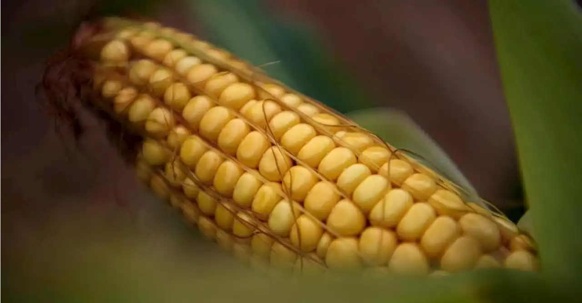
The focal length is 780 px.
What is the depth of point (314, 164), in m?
0.16
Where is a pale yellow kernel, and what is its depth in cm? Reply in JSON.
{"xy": [448, 204], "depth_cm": 14.7}
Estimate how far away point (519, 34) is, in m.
0.13
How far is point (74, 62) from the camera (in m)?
0.18
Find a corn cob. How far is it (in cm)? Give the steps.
Pixel: (284, 165)
Endpoints: (74, 49), (532, 270)
Apparent span = sqrt((532 - 74)^2 + (270 - 49)^2) = 509 px
Actual span: about 10.5 cm
Depth = focal length * actual span / apparent span = 780 * 10.5 / 509 = 16.1 cm
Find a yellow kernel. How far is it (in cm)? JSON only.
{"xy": [391, 209], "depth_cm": 14.6}
